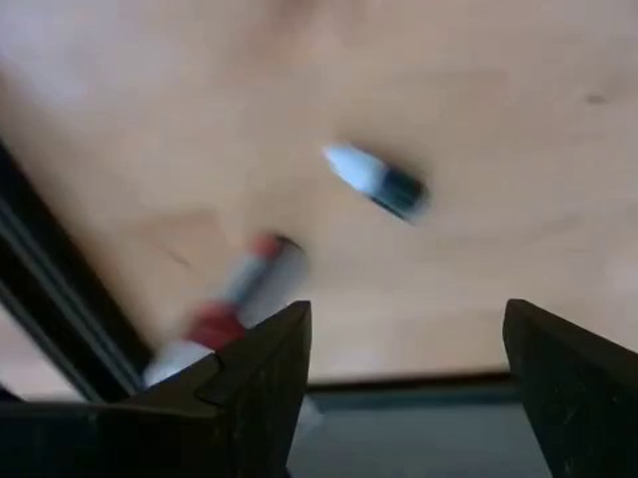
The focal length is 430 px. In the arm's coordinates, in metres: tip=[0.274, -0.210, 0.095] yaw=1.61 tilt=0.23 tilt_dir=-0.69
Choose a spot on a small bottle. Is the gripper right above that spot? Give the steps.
Small bottle: pixel (384, 183)
Spot straight below the gripper: (412, 177)
Gap right in the picture ≈ -0.012 m
Gap up in the picture ≈ -0.002 m
Picture right, in the arm's axes = (cos(yaw), sin(yaw)) = (cos(1.61), sin(1.61)) = (-0.039, 0.999)
Picture up, in the arm's axes = (-sin(yaw), cos(yaw)) = (-0.999, -0.039)
Move = gap right × picture right + gap up × picture up = -0.012 × (-0.039, 0.999) + (-0.002) × (-0.999, -0.039) = (0.002, -0.012) m
Goal = tip + move = (0.274, -0.210) + (0.002, -0.012) = (0.276, -0.222) m
Distance to move = √(0.002² + (-0.012)²) = 0.012 m
Lined up (within 0.02 m)? 0.012 < 0.02, so yes
